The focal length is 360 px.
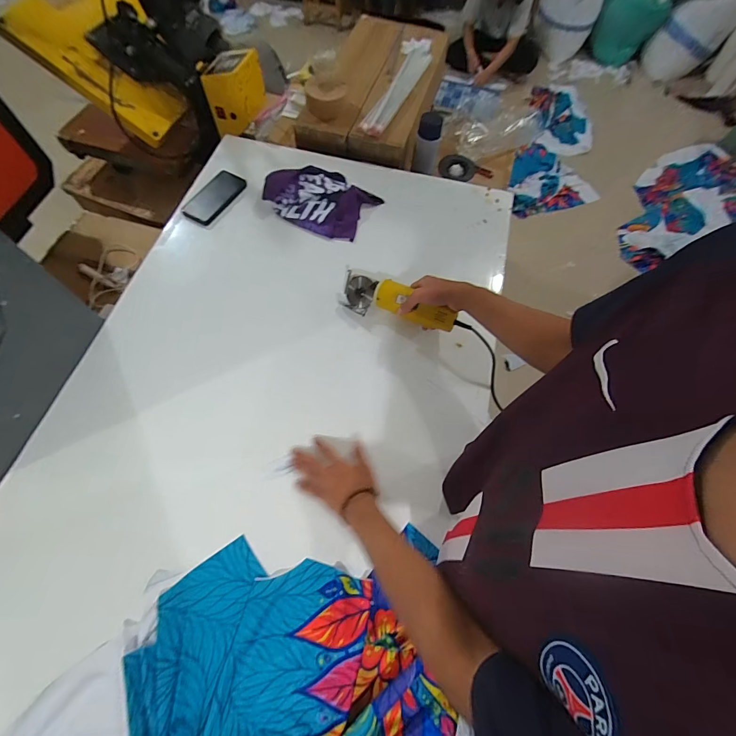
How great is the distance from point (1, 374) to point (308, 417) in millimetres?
487

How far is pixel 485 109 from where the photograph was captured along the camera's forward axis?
1.120 metres

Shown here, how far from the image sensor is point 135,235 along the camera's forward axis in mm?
986

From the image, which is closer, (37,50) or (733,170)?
(37,50)

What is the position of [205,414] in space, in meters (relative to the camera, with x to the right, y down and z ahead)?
(-0.299, 0.085, 0.670)

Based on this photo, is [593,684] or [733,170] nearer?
[593,684]

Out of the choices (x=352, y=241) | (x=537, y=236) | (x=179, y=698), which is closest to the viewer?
(x=179, y=698)

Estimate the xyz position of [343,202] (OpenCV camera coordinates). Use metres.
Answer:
(-0.058, -0.398, 0.878)

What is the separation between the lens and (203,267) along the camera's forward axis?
0.775 meters

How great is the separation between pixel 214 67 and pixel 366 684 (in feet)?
4.444

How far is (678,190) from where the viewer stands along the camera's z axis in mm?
1913

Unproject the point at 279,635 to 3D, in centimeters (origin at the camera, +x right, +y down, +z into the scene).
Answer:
(-13.2, 39.8, 54.4)

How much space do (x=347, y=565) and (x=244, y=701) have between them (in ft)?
0.713

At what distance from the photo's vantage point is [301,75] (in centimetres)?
121.5

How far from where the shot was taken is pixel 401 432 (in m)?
0.680

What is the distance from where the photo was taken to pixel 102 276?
0.921 metres

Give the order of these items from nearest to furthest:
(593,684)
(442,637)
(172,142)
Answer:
(593,684), (442,637), (172,142)

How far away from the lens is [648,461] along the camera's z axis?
221 millimetres

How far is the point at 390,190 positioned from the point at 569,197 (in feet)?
4.974

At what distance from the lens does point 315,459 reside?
0.641 meters

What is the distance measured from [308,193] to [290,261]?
0.633ft

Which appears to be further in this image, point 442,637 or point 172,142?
point 172,142

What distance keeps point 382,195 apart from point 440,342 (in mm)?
421
